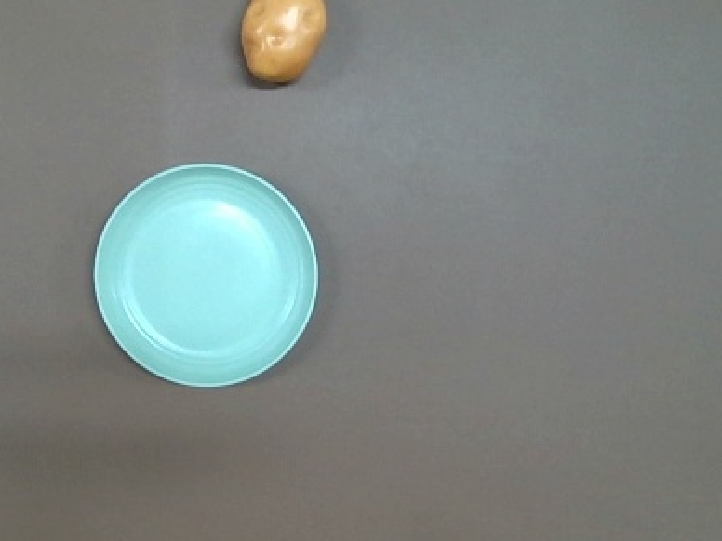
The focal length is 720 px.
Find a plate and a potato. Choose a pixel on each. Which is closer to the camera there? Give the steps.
Plate: at (207, 277), depth: about 63.9 cm
Potato: at (283, 25), depth: about 55.6 cm
Compare the depths: 55.6 < 63.9
Answer: potato
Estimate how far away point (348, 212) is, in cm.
63.6
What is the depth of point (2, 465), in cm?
67.7
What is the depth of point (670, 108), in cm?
62.1
